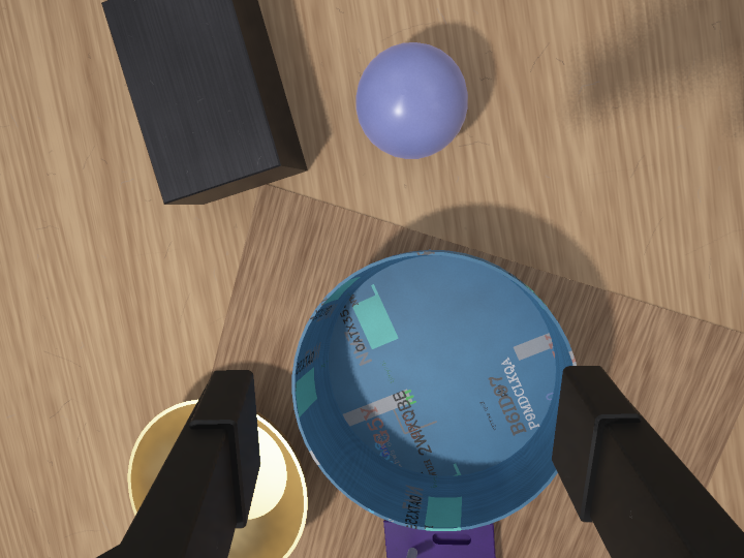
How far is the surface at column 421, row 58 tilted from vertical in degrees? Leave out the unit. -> 51
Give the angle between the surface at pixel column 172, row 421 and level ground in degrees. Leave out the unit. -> 58
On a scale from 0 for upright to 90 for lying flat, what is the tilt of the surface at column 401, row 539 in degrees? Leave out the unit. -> 90
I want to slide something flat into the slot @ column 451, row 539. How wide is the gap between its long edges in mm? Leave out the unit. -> 7
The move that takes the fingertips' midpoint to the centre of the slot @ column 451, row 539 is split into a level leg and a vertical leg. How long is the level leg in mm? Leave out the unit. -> 149
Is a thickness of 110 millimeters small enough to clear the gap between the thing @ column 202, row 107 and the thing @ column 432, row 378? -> Nope
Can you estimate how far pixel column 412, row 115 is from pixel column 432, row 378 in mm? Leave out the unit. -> 149
